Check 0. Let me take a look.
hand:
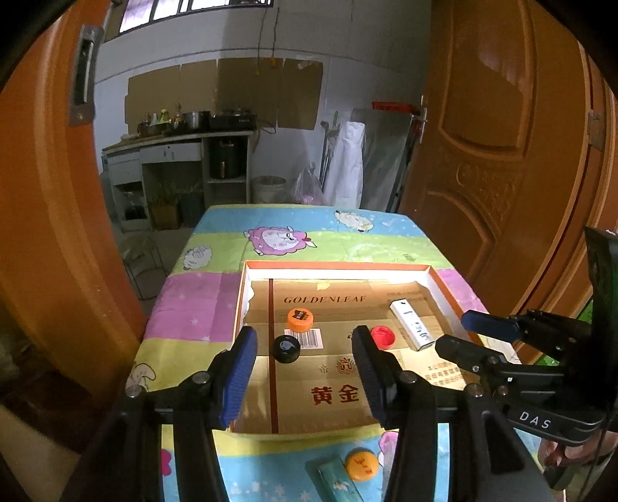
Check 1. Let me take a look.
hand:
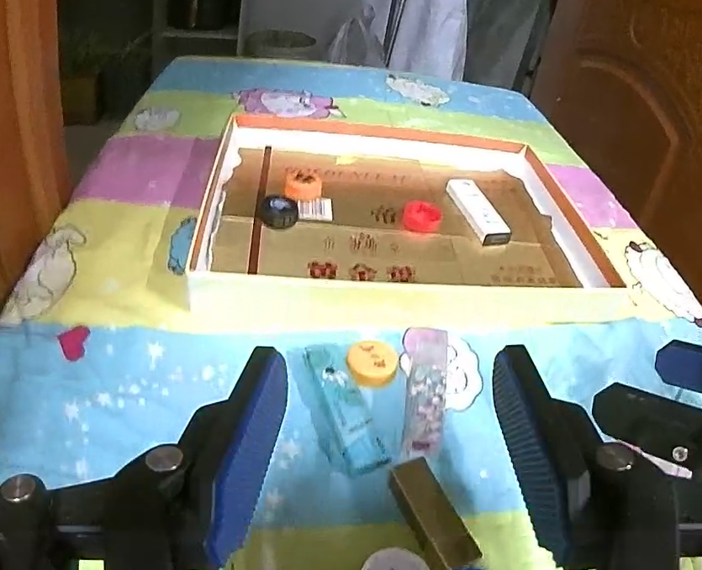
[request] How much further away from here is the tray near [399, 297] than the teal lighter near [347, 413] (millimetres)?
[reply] about 48 millimetres
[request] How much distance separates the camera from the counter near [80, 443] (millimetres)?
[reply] about 229 millimetres
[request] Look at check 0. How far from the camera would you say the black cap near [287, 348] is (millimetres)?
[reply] about 231 millimetres
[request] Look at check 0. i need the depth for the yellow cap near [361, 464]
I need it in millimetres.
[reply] about 148 millimetres
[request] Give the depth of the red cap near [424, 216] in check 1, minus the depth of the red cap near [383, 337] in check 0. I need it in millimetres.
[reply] 143 millimetres
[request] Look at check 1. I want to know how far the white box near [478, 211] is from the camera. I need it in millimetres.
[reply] about 417 millimetres
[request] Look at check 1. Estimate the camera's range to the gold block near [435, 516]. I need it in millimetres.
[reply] about 217 millimetres
